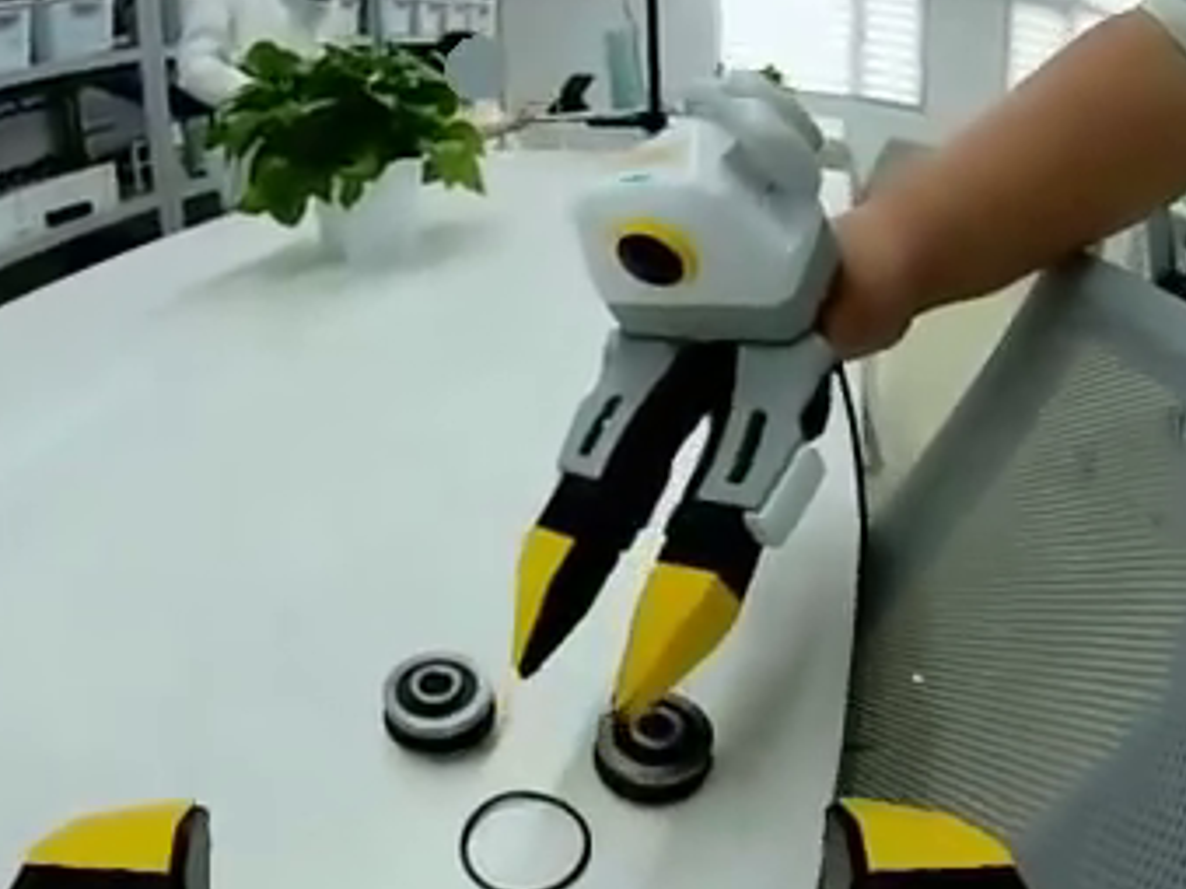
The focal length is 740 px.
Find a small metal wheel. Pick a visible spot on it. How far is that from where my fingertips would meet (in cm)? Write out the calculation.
Where the fingertips would meet: at (571, 823), depth ~ 11.6 cm
Small metal wheel: at (442, 708), depth ~ 26.0 cm
Forward = object depth - fingertip depth = 26.0 - 11.6 = 14.4 cm
Right of the fingertips ~ -4.3 cm
Down from the fingertips ~ 2.6 cm
Straight-line distance = sqrt(forward**2 + right**2 + down**2) = sqrt(14.4**2 + (-4.3)**2 + 2.6**2) = 15.3 cm
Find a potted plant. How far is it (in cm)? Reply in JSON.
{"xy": [334, 131], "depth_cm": 79.1}
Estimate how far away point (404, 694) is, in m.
0.265
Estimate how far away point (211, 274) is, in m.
0.917
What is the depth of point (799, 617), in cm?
32.4
